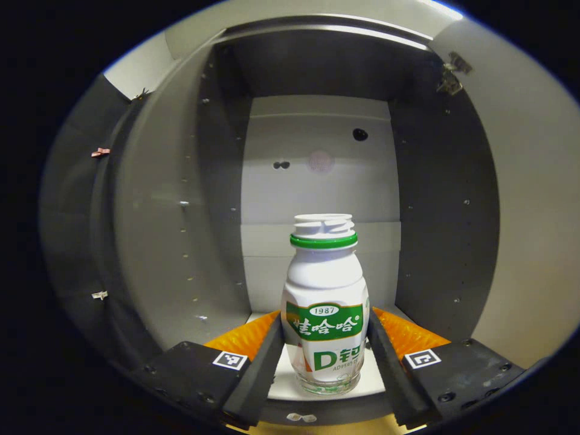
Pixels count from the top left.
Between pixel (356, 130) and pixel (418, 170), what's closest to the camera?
That's pixel (418, 170).
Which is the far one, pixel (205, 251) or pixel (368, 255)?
Pixel (368, 255) sits farther back.
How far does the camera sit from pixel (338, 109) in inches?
Pixel (338, 109) sits about 16.7 inches away.
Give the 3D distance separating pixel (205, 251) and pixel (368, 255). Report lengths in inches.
Approximately 13.3 inches.
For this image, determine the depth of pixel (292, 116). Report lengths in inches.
It's 16.9 inches away.
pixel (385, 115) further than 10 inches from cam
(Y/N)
Y
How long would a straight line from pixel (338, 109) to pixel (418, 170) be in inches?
Roughly 11.2 inches in a straight line.
